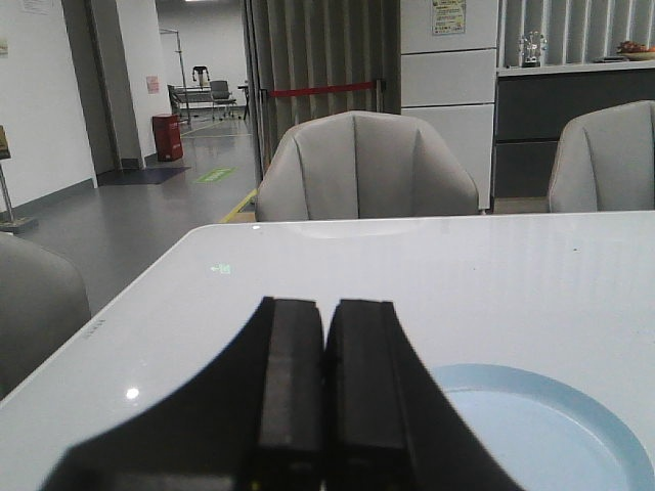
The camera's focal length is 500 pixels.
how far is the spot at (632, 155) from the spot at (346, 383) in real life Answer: 44.9 inches
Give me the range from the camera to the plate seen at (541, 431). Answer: 14.9 inches
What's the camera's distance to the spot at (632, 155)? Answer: 40.5 inches
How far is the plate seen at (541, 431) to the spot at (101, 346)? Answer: 16.8 inches
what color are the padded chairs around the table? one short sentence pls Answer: The chairs are grey.
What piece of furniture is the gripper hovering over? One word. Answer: Table
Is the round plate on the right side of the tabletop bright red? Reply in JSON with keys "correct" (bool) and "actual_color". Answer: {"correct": false, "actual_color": "pale blue"}
